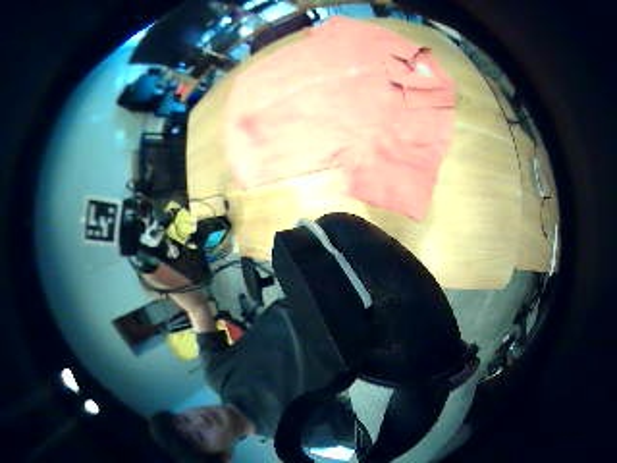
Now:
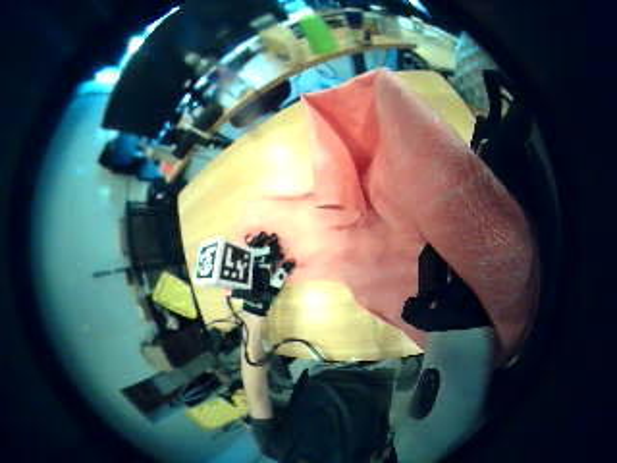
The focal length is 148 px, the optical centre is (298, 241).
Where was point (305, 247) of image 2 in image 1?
[285, 125]
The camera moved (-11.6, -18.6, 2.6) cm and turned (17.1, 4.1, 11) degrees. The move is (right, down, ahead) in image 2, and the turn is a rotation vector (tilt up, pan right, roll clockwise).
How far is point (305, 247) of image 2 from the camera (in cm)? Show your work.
Match in image 1: (285, 125)
Lens distortion: too large to triangulate
Depth ≈ 34.5 cm
